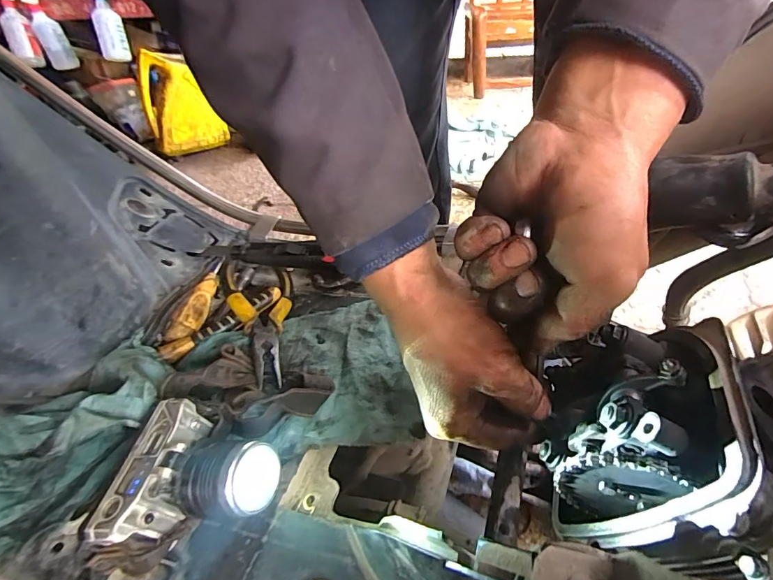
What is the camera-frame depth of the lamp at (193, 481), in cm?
26.2
